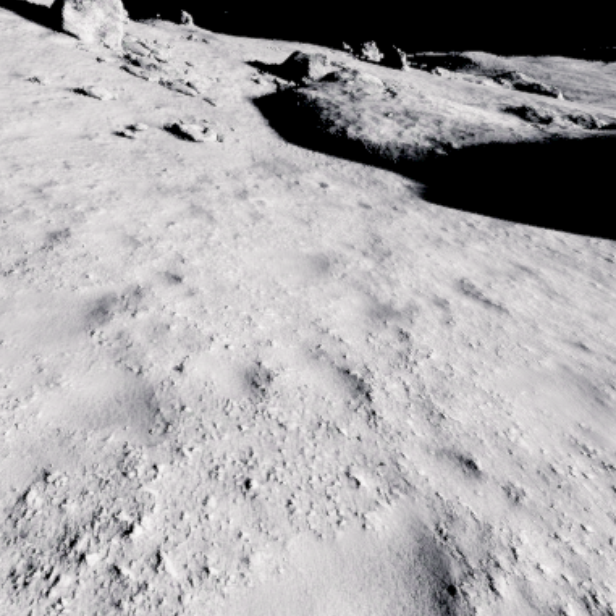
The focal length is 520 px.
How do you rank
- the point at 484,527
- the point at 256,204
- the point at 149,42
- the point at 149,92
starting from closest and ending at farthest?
1. the point at 484,527
2. the point at 256,204
3. the point at 149,92
4. the point at 149,42

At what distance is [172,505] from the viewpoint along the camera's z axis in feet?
12.0

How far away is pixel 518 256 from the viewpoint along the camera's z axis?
1247cm

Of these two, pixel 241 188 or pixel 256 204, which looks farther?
pixel 241 188

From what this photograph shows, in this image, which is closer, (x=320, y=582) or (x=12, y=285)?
(x=320, y=582)

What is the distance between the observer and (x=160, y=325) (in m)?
5.73

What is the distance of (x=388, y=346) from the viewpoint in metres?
6.57

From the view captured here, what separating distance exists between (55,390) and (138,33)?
1169 inches

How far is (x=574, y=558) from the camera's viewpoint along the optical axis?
4132mm

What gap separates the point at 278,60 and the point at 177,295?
36927mm

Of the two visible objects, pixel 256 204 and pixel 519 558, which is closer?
pixel 519 558

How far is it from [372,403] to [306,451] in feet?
3.67

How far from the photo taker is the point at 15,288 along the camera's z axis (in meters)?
5.74

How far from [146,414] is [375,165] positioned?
664 inches

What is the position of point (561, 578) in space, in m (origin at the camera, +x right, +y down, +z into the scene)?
(1.71, 1.80, 3.94)

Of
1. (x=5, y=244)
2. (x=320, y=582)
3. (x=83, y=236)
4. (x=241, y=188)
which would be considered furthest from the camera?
(x=241, y=188)

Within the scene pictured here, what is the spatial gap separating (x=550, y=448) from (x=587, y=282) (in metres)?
7.52

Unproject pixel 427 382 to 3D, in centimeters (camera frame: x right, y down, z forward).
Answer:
(130, 77, 598)

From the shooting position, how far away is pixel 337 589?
11.2 feet

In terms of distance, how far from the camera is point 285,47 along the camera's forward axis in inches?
1994

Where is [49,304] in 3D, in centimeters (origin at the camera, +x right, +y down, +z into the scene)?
(-287, -5, 559)

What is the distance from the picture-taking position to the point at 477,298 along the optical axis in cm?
900

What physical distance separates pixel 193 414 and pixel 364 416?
1.62 metres
